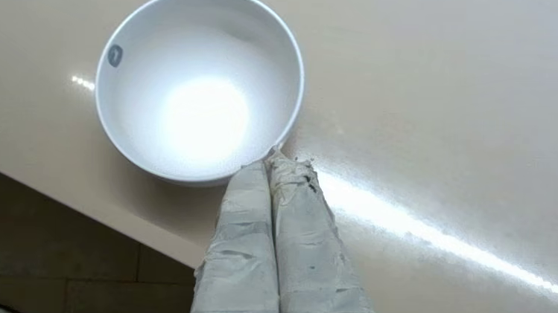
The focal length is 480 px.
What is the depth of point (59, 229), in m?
1.272
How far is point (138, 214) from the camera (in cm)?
31.5
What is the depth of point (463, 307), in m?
0.294
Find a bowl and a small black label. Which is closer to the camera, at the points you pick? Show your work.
Bowl: pixel (200, 76), depth ≈ 31.4 cm
Small black label: pixel (113, 50), depth ≈ 27.6 cm
Compare the depths: 27.6 < 31.4
Answer: small black label
